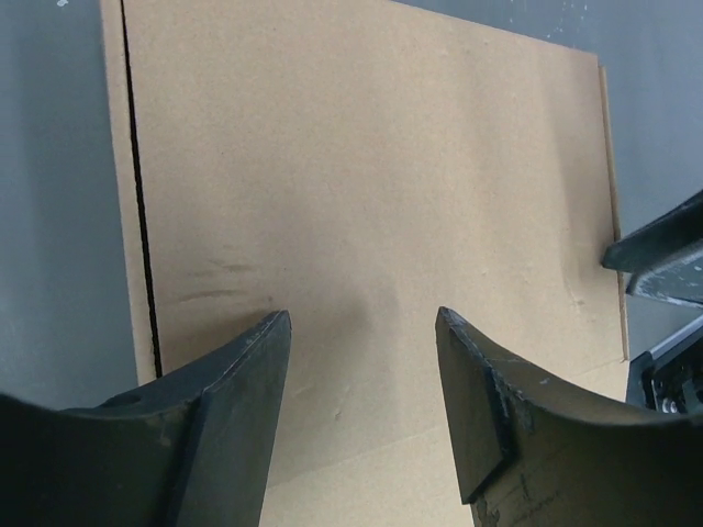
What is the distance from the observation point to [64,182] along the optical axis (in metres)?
0.17

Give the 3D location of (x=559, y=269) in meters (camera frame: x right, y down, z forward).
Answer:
(0.104, 0.003, 0.219)

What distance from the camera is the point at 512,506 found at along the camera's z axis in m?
0.08

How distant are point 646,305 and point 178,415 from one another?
0.42 m

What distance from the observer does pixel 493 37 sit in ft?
0.66

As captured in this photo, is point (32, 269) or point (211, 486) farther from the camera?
point (32, 269)

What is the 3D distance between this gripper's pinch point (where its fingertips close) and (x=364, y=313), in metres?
0.01

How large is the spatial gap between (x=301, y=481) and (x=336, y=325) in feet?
0.19

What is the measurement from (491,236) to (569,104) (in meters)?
0.09

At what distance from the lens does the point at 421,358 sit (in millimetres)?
176

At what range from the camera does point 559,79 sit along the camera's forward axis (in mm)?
223

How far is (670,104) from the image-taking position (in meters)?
0.40

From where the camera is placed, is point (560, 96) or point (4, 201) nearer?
point (4, 201)

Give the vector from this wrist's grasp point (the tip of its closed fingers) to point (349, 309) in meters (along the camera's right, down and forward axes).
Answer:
(-0.004, -0.002, 0.011)

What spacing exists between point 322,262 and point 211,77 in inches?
2.81

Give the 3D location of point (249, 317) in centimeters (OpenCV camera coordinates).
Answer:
(-3.6, 1.8, 14.2)

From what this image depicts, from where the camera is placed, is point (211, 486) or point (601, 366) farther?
point (601, 366)

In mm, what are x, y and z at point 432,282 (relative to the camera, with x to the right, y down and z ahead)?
(31, 8, 180)

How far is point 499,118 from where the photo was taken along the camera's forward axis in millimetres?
200

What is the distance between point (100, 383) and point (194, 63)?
12.9cm

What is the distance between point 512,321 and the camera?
20.3cm

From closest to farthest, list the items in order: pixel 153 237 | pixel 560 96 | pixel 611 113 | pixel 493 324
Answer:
1. pixel 153 237
2. pixel 493 324
3. pixel 560 96
4. pixel 611 113

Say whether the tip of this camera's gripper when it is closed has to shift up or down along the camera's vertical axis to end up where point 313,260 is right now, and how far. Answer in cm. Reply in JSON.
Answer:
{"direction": "up", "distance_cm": 2.0}

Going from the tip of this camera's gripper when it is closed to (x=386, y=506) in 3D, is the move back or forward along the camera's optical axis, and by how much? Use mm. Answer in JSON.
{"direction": "forward", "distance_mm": 20}

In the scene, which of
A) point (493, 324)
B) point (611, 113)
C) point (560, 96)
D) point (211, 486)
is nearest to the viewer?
point (211, 486)

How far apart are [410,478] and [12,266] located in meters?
0.17

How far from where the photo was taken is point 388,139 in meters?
0.17
